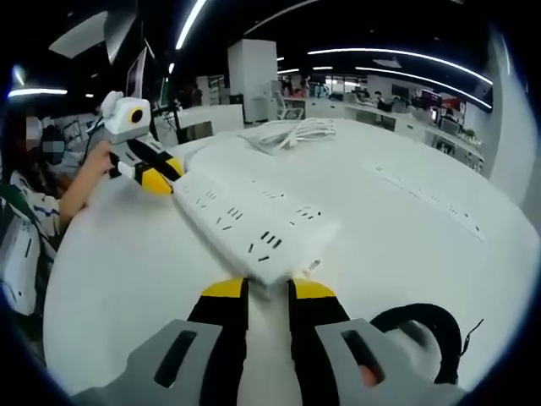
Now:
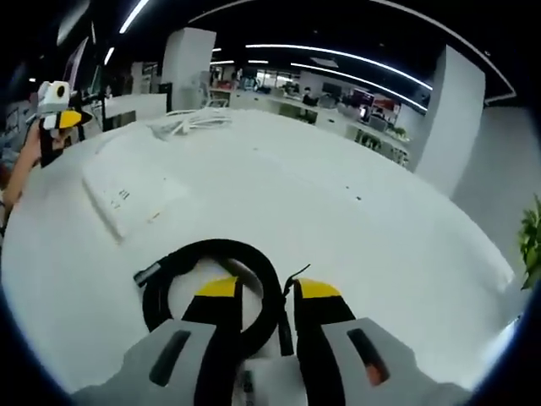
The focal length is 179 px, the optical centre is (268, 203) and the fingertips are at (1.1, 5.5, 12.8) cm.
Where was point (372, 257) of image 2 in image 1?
out of view
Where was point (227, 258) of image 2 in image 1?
[408, 319]
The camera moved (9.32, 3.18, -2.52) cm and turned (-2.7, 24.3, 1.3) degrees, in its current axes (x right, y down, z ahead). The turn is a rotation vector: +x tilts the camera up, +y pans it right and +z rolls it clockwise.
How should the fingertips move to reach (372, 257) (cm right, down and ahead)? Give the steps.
Match in image 1: out of view, so can't triangulate
Depth by eye ≈ 16.7 cm
Right of the camera ≈ 11.4 cm
Down from the camera ≈ 6.0 cm
From the fingertips = (right, down, depth) - fingertips = (11.4, 6.0, 16.7) - (1.1, 5.5, 12.8) = (10.3, 0.5, 3.9) cm
Between the fingers? no
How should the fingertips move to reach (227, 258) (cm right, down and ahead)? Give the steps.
Match in image 1: (408, 319)
Lens distortion: too large to triangulate
Depth by eye ≈ 14.1 cm
Right of the camera ≈ -3.4 cm
Down from the camera ≈ 4.6 cm
From the fingertips = (right, down, depth) - fingertips = (-3.4, 4.6, 14.1) - (1.1, 5.5, 12.8) = (-4.5, -0.9, 1.3) cm
Between the fingers? maybe
